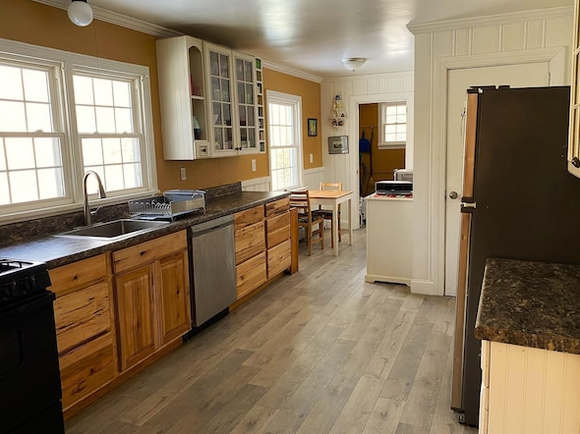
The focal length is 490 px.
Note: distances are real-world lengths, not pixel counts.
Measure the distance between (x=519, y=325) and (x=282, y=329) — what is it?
7.89 ft

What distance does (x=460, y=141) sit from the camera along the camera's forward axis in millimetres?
4133

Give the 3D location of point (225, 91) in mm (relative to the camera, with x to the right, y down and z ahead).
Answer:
(-575, -1118, 4362)

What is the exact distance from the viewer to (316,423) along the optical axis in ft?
8.06

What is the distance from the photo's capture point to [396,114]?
8.72 metres

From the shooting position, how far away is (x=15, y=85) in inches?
115

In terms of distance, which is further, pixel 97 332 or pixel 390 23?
pixel 390 23

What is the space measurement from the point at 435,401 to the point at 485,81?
2.62m

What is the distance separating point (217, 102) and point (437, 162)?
1.96 meters

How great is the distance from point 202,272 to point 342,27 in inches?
93.0

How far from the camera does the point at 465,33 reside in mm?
3971

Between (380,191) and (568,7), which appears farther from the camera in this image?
(380,191)

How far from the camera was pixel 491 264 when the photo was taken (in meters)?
2.13

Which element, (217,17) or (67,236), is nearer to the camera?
(67,236)

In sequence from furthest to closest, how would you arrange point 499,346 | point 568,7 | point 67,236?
1. point 568,7
2. point 67,236
3. point 499,346

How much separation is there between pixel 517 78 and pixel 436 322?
6.70 feet

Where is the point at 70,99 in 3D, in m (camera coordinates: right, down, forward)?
(-1.44, -0.77, 3.19)

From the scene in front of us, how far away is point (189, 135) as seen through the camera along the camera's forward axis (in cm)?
394

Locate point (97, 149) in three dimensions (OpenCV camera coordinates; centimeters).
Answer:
(-139, -49, 352)

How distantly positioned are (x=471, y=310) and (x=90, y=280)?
1911 mm

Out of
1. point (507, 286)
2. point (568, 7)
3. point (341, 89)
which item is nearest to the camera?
point (507, 286)

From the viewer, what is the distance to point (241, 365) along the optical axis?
309 centimetres

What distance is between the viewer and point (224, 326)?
3749 mm
